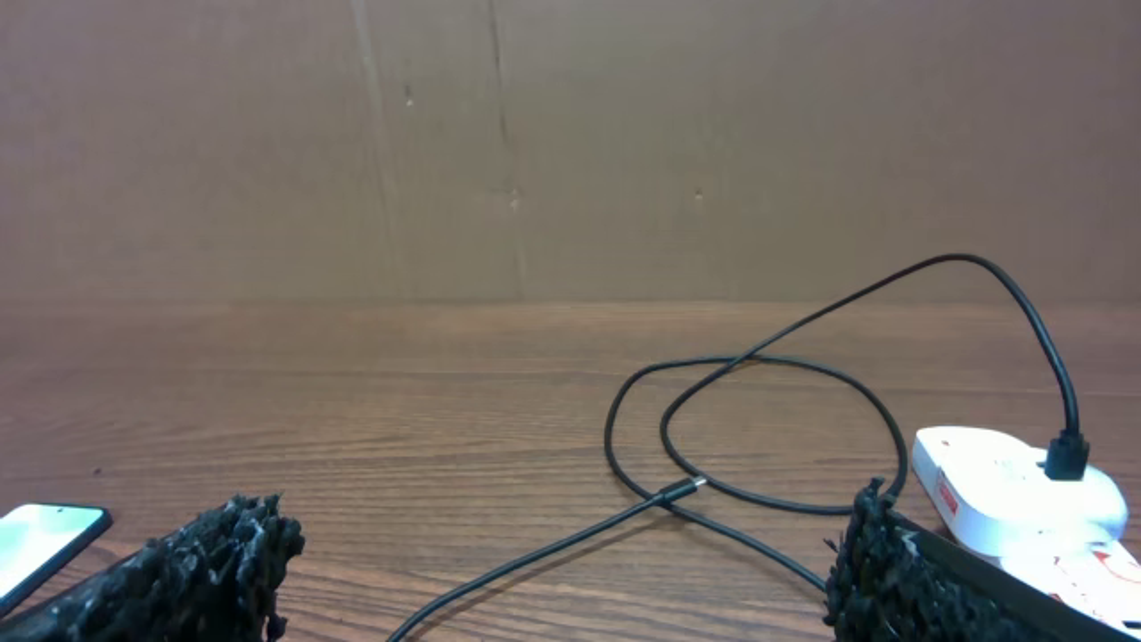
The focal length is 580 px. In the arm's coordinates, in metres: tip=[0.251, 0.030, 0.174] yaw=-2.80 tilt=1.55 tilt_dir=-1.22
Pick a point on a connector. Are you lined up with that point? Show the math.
Connector: pixel (1067, 455)
Where the gripper would land if lowered straight down: below the image
Offset right in the image: about 0.222 m
Offset up in the image: about 0.143 m
Image right, in the arm's axes = (cos(yaw), sin(yaw)) = (cos(-2.80), sin(-2.80)) = (-0.942, -0.335)
Image up, in the arm's axes = (-sin(yaw), cos(yaw)) = (0.335, -0.942)
Move = offset right * image right + offset up * image up = 0.222 * (-0.942, -0.335) + 0.143 * (0.335, -0.942) = (-0.161, -0.209) m
Target = tip + move = (0.251, 0.030) + (-0.161, -0.209) = (0.090, -0.179) m
Distance to move = sqrt((-0.161)^2 + (-0.209)^2) = 0.264 m
Lined up (within 0.02 m)? 0.264 >= 0.02, so no
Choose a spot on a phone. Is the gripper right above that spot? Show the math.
Phone: pixel (49, 532)
Where the gripper would land if lowered straight down: below the image
Offset right in the image: about -0.342 m
Offset up in the image: about 0.194 m
Image right, in the arm's axes = (cos(yaw), sin(yaw)) = (cos(-2.80), sin(-2.80)) = (-0.942, -0.335)
Image up, in the arm's axes = (-sin(yaw), cos(yaw)) = (0.335, -0.942)
Move = offset right * image right + offset up * image up = -0.342 * (-0.942, -0.335) + 0.194 * (0.335, -0.942) = (0.387, -0.068) m
Target = tip + move = (0.251, 0.030) + (0.387, -0.068) = (0.638, -0.038) m
Distance to move = sqrt(0.387^2 + (-0.068)^2) = 0.393 m
Lined up (within 0.02 m)? 0.393 >= 0.02, so no
